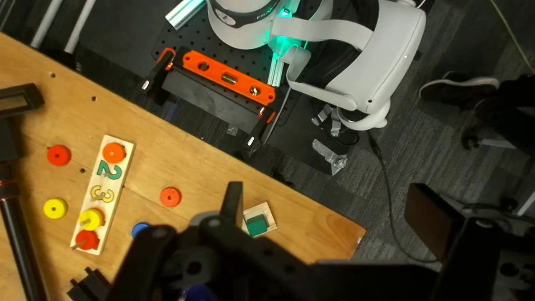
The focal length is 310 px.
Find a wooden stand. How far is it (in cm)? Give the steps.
Position in the image: (116, 183)
Endpoints: (85, 251), (120, 138)
Size in pixels = sqrt((120 - 85)^2 + (251 - 138)^2) = 118 px
Real size ≈ 21.0 cm
Depth = focal length * real size / size in pixels = 310 * 21.0 / 118 = 55.2 cm
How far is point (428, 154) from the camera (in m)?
1.481
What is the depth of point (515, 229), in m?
1.521
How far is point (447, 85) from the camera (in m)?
1.340
